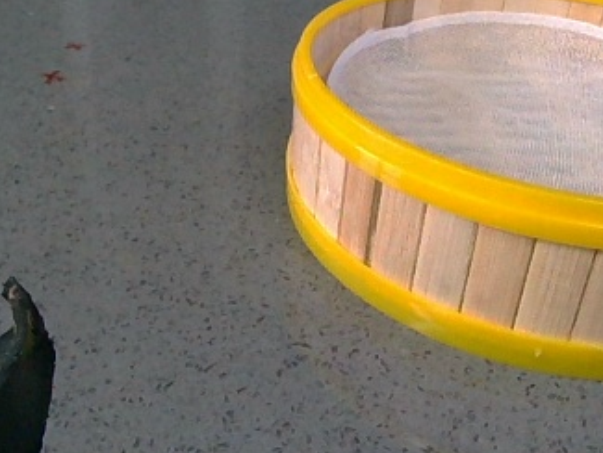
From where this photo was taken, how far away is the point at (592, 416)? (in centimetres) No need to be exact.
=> The camera is 23 cm from the point at (592, 416).
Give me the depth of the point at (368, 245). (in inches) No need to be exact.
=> Approximately 10 in.
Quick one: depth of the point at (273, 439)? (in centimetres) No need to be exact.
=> Looks like 22 cm.
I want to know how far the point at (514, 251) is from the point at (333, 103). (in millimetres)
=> Roughly 79 mm in a straight line.
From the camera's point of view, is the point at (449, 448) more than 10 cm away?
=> Yes
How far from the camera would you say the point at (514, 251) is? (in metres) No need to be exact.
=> 0.22 m, roughly.
